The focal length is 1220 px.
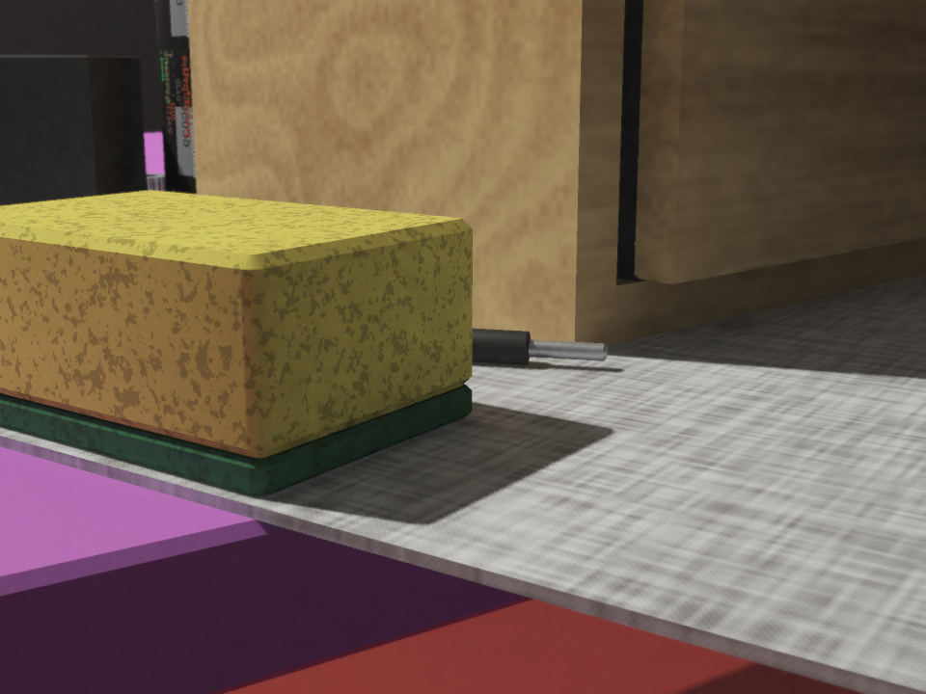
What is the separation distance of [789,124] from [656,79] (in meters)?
0.047

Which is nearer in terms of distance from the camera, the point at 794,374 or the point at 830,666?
the point at 830,666

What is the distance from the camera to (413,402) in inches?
8.81

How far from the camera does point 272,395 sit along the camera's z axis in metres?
0.190

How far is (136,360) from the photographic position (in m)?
0.203

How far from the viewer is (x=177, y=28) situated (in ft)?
1.470

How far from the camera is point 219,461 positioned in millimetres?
196

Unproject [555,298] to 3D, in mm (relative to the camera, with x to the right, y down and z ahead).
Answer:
(22, -12, 292)

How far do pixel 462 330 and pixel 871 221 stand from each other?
0.552 ft

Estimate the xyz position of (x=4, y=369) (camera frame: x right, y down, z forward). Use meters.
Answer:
(-0.085, 0.004, 0.226)

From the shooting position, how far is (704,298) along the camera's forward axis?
1.054ft

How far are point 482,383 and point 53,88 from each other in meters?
0.252

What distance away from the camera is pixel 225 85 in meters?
0.388

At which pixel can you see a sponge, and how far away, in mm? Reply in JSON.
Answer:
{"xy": [232, 332], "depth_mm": 188}

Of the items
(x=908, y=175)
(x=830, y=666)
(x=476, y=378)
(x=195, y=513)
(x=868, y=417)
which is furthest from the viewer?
(x=908, y=175)

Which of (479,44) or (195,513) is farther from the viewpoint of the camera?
(479,44)

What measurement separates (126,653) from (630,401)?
0.372 ft

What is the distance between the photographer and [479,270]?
0.311 m
